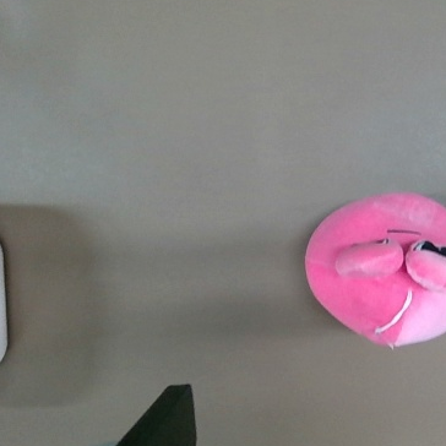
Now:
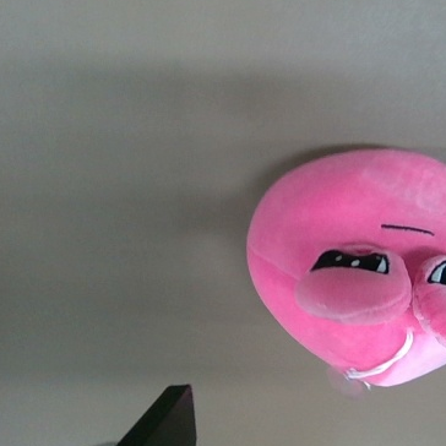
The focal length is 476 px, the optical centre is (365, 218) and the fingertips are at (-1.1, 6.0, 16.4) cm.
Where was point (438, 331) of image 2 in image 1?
[420, 274]
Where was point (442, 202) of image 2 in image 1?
[427, 218]
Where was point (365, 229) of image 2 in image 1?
[377, 234]
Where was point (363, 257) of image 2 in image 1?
[373, 241]
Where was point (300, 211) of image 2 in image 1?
[336, 229]
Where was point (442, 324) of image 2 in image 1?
[422, 269]
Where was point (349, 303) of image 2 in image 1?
[365, 256]
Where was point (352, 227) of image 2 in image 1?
[368, 233]
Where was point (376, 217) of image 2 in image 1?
[383, 226]
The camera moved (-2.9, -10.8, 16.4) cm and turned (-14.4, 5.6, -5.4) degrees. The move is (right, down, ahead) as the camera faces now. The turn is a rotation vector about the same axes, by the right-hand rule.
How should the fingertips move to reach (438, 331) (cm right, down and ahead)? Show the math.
Same point in image 1: (420, 274)
Lens distortion: small
Corrected for the turn = (420, 274) rotated by (14.4, -5.6, 5.4) degrees = (373, 157)
Parallax in y = 157 − 331 = -174 px
Pixels from centre = 157 − 218 = -61 px
Depth = (focal length × move down − pixels from centre × move ahead) ÷ parallax = (476 × (-10.8) − (-61) × 16.4) ÷ (-174) = (-5140.8 − (-1000.4)) ÷ (-174) = -4140.4 ÷ (-174) = 23.8 cm
Right of the camera = (x − centre x) × depth ÷ focal length = (438 − 365) × 23.8 ÷ 476 = 3.7 cm
Down from the camera = (y − centre y) × depth ÷ focal length = (331 − 218) × 23.8 ÷ 476 = 5.7 cm
Offset = (right, down, depth) − fingertips = (3.7, 5.7, 23.8) − (-1.1, 6.0, 16.4) = (4.8, -0.3, 7.4) cm
Between the fingers? no
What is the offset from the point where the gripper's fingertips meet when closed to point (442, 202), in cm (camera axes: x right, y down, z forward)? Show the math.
Same point in image 1: (427, 218)
Lens distortion: small
Corrected for the turn = (427, 218) rotated by (14.4, -5.6, 5.4) degrees = (387, 100)
Parallax in y = 100 − 202 = -102 px
Pixels from centre = 100 − 218 = -118 px
Depth = (focal length × move down − pixels from centre × move ahead) ÷ parallax = (476 × (-10.8) − (-118) × 16.4) ÷ (-102) = (-5140.8 − (-1935.2)) ÷ (-102) = -3205.6 ÷ (-102) = 31.4 cm
Right of the camera = (x − centre x) × depth ÷ focal length = (442 − 365) × 31.4 ÷ 476 = 5.1 cm
Down from the camera = (y − centre y) × depth ÷ focal length = (202 − 218) × 31.4 ÷ 476 = -1.1 cm
Offset = (right, down, depth) − fingertips = (5.1, -1.1, 31.4) − (-1.1, 6.0, 16.4) = (6.2, -7.1, 15.0) cm
Between the fingers? no
